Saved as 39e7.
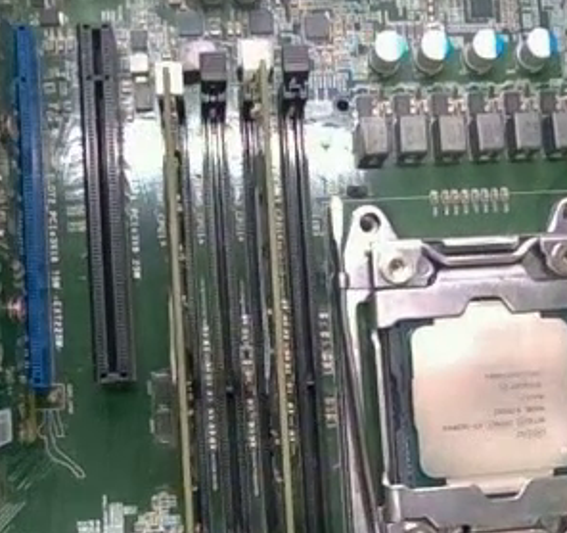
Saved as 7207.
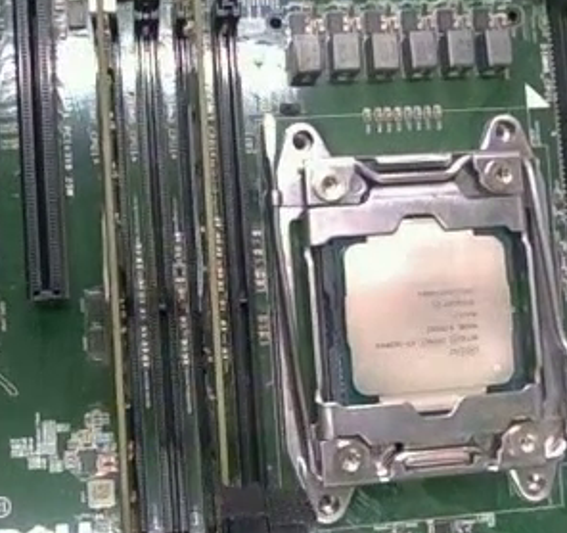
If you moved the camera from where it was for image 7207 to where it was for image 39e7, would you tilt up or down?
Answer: up
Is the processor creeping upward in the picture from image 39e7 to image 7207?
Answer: yes
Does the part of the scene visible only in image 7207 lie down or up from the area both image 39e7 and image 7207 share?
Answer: down
